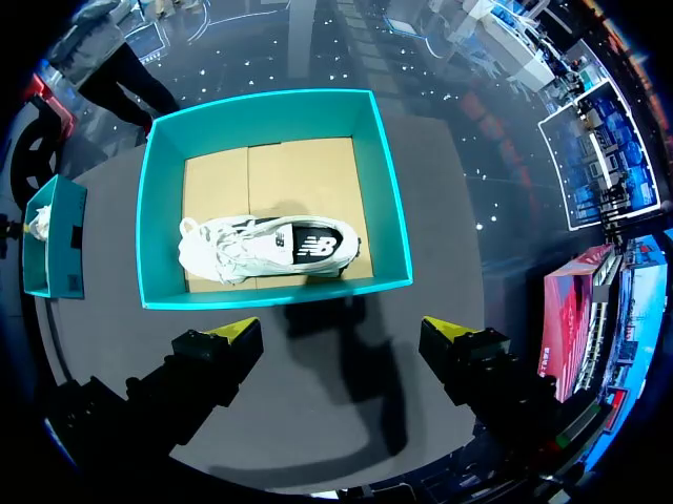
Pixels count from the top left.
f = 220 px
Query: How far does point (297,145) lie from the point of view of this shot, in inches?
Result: I'd estimate 16.0 in.
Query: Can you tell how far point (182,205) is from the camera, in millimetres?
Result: It's roughly 351 mm from the lens.
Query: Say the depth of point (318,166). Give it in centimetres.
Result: 40.8 cm.
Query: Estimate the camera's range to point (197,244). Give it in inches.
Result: Close to 11.5 in.
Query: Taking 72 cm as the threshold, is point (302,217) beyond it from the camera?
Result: No.
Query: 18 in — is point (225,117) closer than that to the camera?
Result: Yes.
